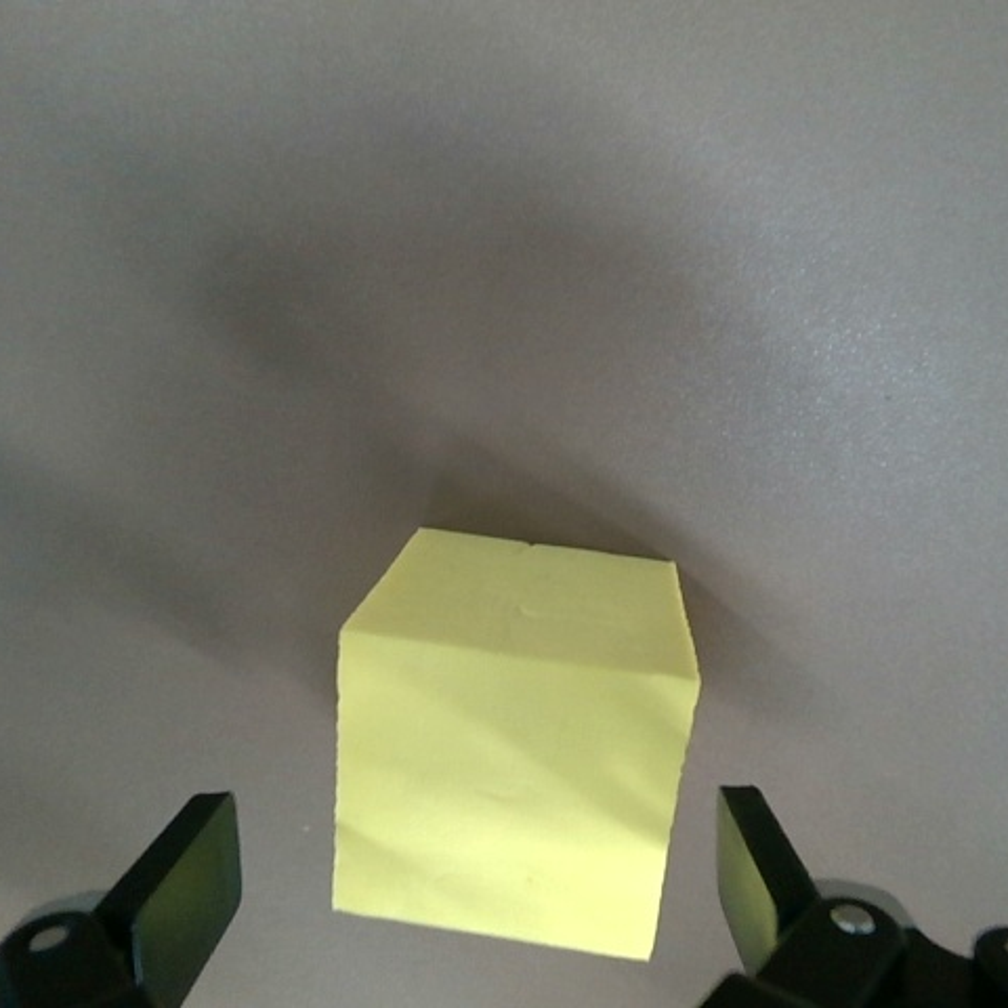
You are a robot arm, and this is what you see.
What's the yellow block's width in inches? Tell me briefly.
The yellow block is roughly 2.3 inches across.
